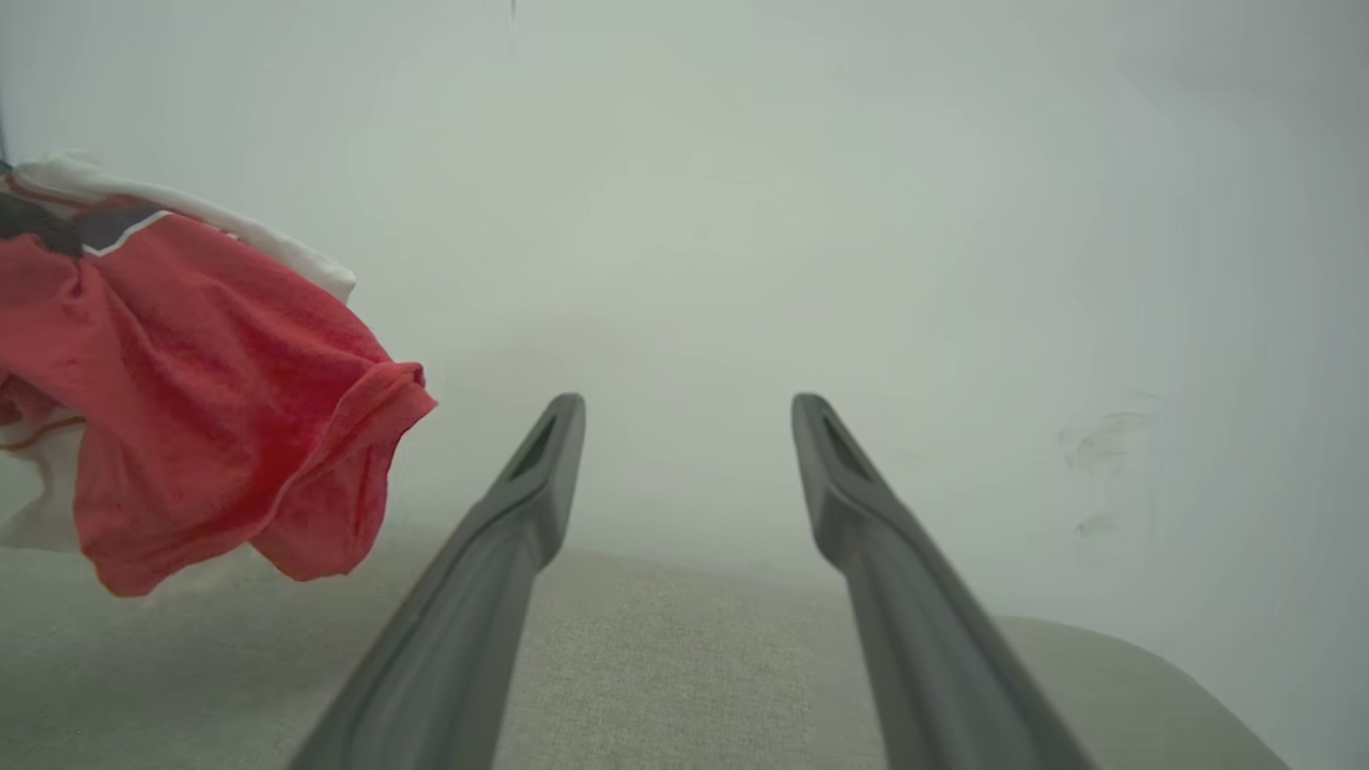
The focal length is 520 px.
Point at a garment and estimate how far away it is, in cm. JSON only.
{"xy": [244, 397], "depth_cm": 24.1}
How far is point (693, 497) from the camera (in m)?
0.606
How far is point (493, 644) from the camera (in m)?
0.069
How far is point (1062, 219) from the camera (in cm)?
50.9
